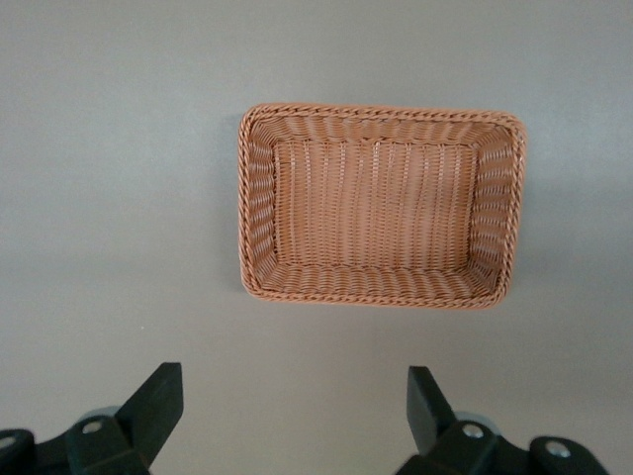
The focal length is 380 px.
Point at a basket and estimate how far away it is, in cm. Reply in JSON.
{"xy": [372, 205], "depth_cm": 53.1}
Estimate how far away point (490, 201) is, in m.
0.50
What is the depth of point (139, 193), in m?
0.54
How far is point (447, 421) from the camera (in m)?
0.11
